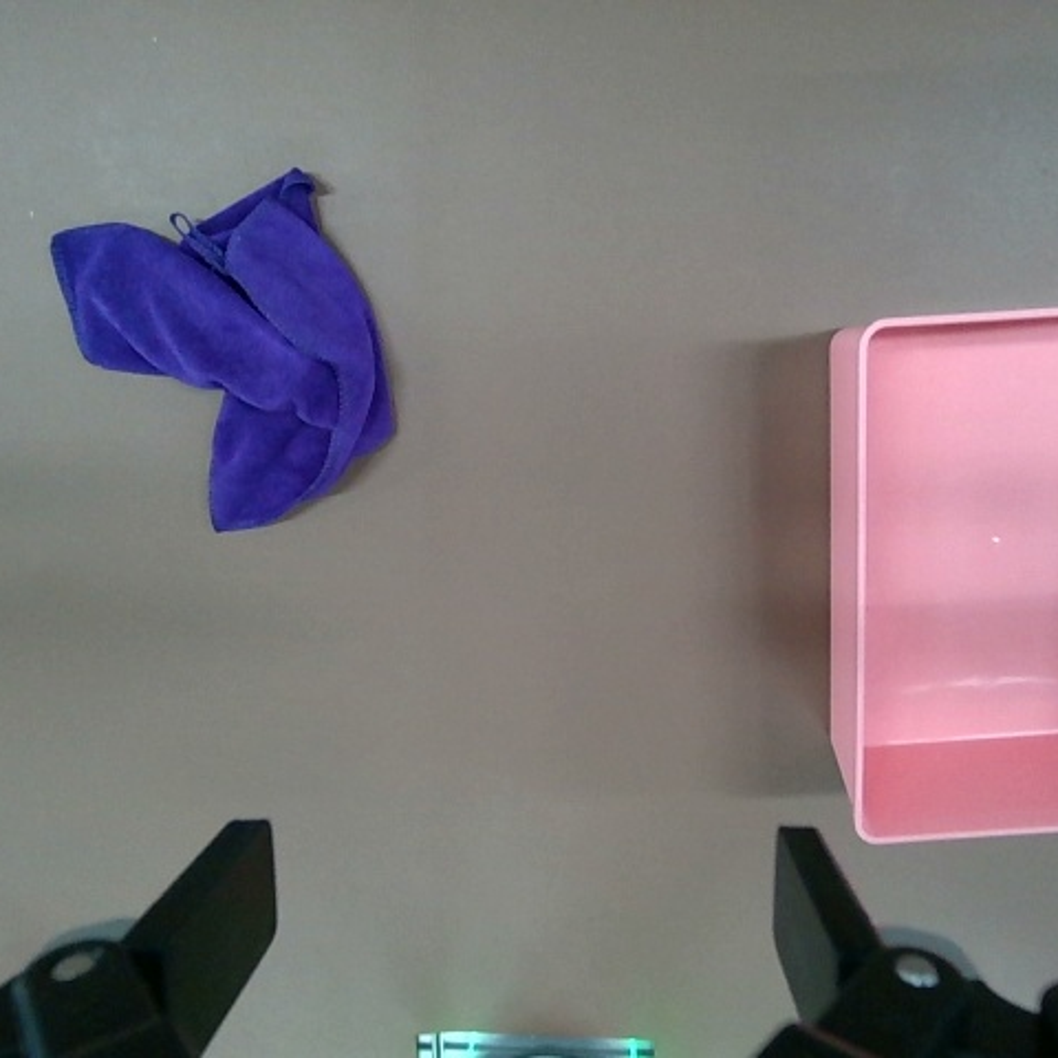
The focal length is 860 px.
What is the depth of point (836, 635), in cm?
58.0
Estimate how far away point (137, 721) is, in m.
0.63
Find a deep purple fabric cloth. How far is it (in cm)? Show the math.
Position in the image: (247, 309)
Opposite edges: (193, 225), (282, 514)
Size in the image = √((282 − 193)² + (514 − 225)²) = 302 px
Physical size ≈ 18.8 cm
Distance from the camera = focal length × physical size / size in the image = 860 × 18.8 / 302 = 53.5 cm
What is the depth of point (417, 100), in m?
0.52
